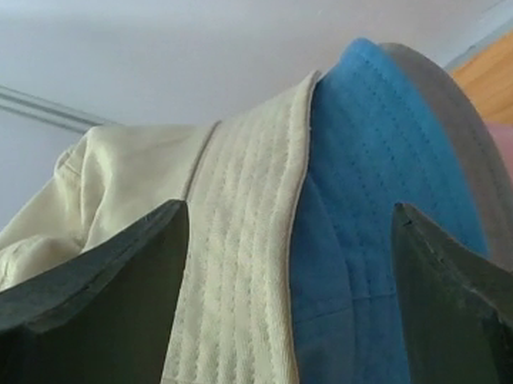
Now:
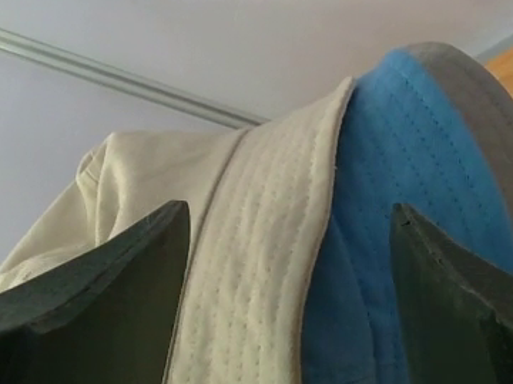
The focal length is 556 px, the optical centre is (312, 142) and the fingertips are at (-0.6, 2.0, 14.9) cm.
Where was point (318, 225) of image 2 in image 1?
[298, 173]
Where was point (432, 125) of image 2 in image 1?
[391, 95]
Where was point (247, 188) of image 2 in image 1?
[229, 155]
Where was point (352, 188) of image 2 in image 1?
[324, 150]
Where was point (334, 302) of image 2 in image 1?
[313, 241]
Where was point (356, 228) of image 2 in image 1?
[329, 182]
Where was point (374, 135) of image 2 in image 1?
[341, 106]
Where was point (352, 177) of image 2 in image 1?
[324, 141]
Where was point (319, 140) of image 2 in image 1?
[294, 107]
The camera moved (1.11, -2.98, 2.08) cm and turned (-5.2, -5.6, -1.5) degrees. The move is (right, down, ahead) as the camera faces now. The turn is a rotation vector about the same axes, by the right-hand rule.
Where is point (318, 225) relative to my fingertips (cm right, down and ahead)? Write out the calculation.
Same point in image 1: (298, 173)
Lens distortion: small
With the camera's turn undone = (298, 173) rotated by (5.2, 5.6, 1.5) degrees = (352, 123)
Disparity in y = 123 - 225 = -102 px
Pixels from centre = 123 - 142 = -19 px
Depth = (focal length · move down - pixels from centre · move ahead) / disparity = (556 · (-2.98) - (-19) · 2.08) / (-102) = (-1656.88 - (-39.52)) / (-102) = -1617.36 / (-102) = 15.9 cm
Right of the camera = (x - centre x) · depth / focal length = (318 - 312) · 15.9 / 556 = 0.2 cm
Down from the camera = (y - centre y) · depth / focal length = (225 - 142) · 15.9 / 556 = 2.4 cm
Offset = (right, down, depth) - fingertips = (0.2, 2.4, 15.9) - (-0.6, 2.0, 14.9) = (0.8, 0.4, 1.0) cm
Between the fingers? maybe
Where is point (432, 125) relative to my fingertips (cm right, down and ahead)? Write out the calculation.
Same point in image 1: (391, 95)
Lens distortion: small
With the camera's turn undone = (391, 95) rotated by (5.2, 5.6, 1.5) degrees = (451, 45)
Disparity in y = 45 - 125 = -80 px
Pixels from centre = 45 - 142 = -97 px
Depth = (focal length · move down - pixels from centre · move ahead) / disparity = (556 · (-2.98) - (-97) · 2.08) / (-80) = (-1656.88 - (-201.76)) / (-80) = -1455.12 / (-80) = 18.2 cm
Right of the camera = (x - centre x) · depth / focal length = (432 - 312) · 18.2 / 556 = 3.9 cm
Down from the camera = (y - centre y) · depth / focal length = (125 - 142) · 18.2 / 556 = -0.6 cm
Offset = (right, down, depth) - fingertips = (3.9, -0.6, 18.2) - (-0.6, 2.0, 14.9) = (4.5, -2.6, 3.3) cm
Between the fingers? no
